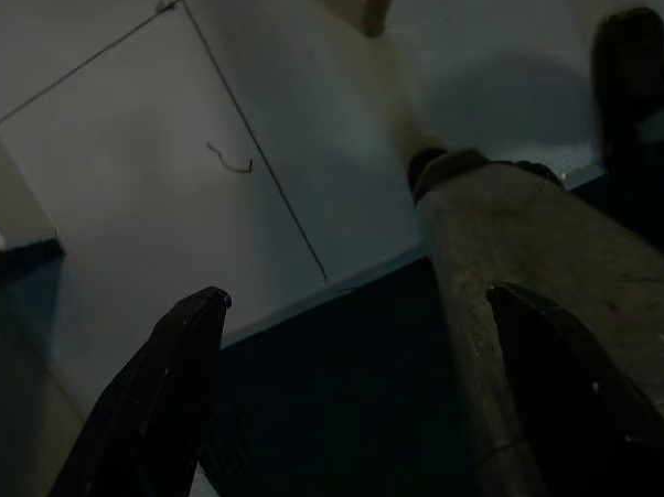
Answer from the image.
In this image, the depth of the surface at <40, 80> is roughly 614 millimetres.
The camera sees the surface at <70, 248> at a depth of 666 millimetres.
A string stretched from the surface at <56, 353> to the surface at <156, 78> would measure 461 millimetres.
